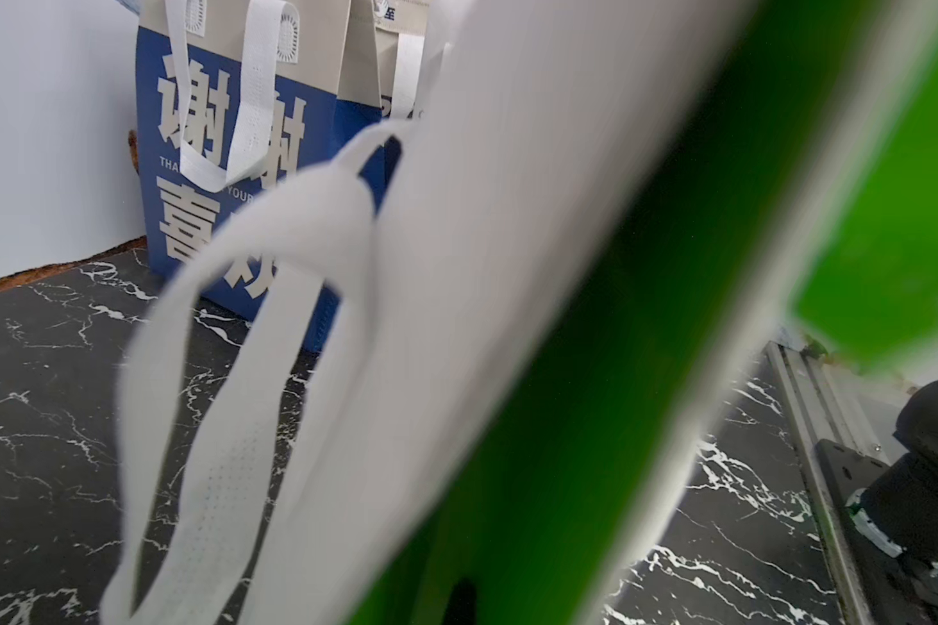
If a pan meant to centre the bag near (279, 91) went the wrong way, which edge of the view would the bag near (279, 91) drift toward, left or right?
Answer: Left
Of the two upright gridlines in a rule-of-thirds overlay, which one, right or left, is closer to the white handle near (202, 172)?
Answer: Left
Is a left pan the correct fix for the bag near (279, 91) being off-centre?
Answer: Yes
